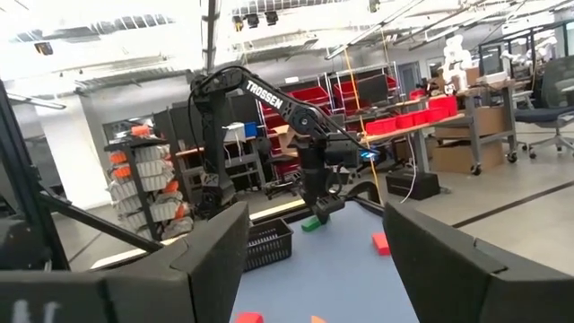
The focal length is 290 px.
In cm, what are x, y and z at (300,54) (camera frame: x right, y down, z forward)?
(19.9, -178.2, 475.0)

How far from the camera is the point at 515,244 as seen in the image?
181.2cm

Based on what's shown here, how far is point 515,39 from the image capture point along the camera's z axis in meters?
4.046

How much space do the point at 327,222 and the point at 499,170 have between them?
130.94 inches

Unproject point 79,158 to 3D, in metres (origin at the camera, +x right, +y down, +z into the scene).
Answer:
(-3.322, -0.075, 4.583)

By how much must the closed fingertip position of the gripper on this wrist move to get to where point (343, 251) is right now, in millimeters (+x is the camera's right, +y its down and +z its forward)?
(93, 145, 426)

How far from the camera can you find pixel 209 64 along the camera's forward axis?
4500 mm

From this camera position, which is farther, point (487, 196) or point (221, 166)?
point (487, 196)

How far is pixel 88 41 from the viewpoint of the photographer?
11.903 ft

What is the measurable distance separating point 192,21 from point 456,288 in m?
4.320

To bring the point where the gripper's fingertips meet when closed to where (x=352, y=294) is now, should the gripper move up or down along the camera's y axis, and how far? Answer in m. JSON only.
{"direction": "down", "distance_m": 0.168}

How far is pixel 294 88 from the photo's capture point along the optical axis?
4.606 m

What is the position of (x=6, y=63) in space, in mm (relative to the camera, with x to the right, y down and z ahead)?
(-3505, -1244, 3595)

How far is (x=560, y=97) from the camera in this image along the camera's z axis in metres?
3.186

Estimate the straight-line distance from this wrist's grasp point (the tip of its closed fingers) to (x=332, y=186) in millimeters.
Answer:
548

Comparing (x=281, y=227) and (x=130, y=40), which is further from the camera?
(x=130, y=40)

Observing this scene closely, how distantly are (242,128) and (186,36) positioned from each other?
5.155ft

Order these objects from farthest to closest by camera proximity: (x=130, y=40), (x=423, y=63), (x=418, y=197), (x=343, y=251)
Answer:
(x=423, y=63) → (x=130, y=40) → (x=418, y=197) → (x=343, y=251)

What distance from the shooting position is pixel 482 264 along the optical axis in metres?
0.061

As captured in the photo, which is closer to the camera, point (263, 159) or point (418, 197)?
point (418, 197)

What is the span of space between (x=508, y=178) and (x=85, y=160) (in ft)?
18.754

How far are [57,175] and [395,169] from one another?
5162 millimetres

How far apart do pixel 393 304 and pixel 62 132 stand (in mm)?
5574

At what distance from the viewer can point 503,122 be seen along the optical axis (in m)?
3.250

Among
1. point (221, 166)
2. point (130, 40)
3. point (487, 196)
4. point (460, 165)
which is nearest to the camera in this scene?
point (221, 166)

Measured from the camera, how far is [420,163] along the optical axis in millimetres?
3142

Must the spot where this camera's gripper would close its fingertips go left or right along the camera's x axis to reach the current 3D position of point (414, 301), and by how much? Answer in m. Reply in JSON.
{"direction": "right", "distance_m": 0.027}
